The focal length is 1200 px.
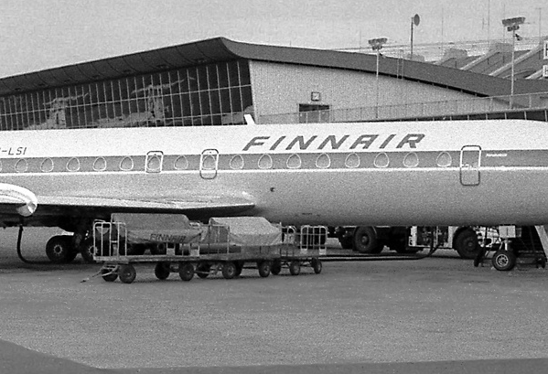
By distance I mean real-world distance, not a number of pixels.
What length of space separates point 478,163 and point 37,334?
14.8 metres

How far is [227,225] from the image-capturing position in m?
28.4

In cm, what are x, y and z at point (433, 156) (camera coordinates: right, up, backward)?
(381, 73, -2932)

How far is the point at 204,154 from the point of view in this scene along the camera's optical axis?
31.7 m

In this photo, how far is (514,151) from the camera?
2896 cm

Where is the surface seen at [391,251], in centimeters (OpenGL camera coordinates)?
(390, -214, -4073)

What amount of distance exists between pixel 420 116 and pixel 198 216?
34650 mm

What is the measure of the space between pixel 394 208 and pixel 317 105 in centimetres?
5073

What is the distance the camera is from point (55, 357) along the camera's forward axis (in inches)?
580

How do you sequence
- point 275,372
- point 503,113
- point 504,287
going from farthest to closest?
point 503,113, point 504,287, point 275,372

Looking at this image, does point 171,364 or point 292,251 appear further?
point 292,251

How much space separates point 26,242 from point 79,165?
1341 cm

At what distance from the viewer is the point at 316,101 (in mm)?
79915

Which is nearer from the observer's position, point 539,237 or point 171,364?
point 171,364

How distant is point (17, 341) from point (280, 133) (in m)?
16.3

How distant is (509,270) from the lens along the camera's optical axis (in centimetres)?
3072

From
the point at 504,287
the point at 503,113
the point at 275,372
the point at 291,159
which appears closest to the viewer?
the point at 275,372

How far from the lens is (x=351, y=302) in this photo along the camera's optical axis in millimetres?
22256

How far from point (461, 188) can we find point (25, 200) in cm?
1070

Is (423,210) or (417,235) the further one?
(417,235)

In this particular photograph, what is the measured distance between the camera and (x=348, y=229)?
41.6 m

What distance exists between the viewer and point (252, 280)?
27.2 meters

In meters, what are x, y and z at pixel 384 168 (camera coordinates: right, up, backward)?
(2.69, 0.45, -29.68)
